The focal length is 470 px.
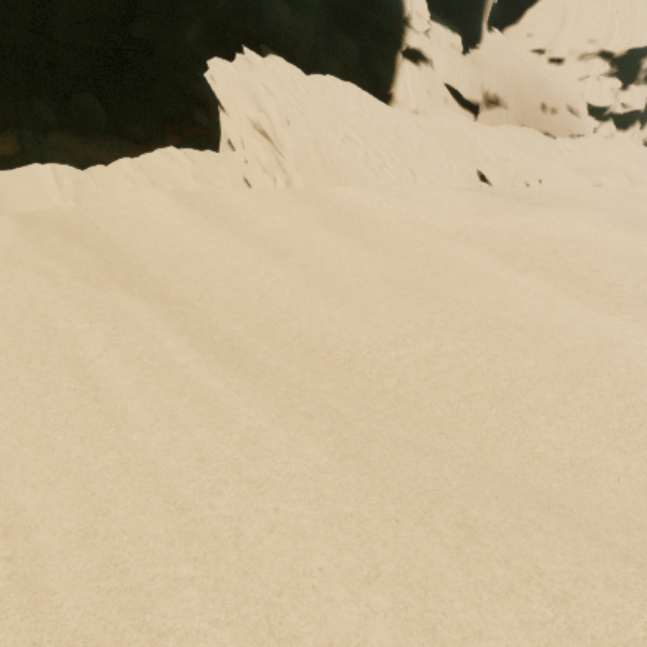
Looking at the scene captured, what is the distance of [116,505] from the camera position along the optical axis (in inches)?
62.8

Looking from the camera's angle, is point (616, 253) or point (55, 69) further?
point (55, 69)

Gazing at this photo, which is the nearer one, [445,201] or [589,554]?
[589,554]

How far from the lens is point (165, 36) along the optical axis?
20167 mm

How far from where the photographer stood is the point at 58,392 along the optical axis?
2.01 m

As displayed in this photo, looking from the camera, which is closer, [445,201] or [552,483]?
[552,483]

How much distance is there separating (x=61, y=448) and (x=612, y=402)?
210cm

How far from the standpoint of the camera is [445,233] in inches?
120

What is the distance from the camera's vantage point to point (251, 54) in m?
13.2

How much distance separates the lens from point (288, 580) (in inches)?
54.8

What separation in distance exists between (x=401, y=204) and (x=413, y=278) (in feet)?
3.27

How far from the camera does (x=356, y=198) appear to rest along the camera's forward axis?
357 centimetres

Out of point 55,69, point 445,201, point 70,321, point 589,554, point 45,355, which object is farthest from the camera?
point 55,69

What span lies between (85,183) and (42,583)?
37.8 feet

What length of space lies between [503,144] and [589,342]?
22879 mm

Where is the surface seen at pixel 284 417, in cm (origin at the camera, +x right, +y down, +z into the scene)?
(-15, 35, 190)

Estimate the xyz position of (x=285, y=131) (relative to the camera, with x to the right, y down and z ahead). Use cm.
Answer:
(-88, -459, 1088)

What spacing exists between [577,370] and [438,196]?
1.88m

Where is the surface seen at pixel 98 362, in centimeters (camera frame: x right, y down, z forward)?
(-99, 16, 218)

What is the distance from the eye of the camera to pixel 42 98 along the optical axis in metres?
20.1

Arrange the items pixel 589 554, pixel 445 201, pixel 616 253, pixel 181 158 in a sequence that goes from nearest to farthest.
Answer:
1. pixel 589 554
2. pixel 616 253
3. pixel 445 201
4. pixel 181 158

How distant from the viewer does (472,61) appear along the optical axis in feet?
114

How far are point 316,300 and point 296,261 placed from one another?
1.22 feet
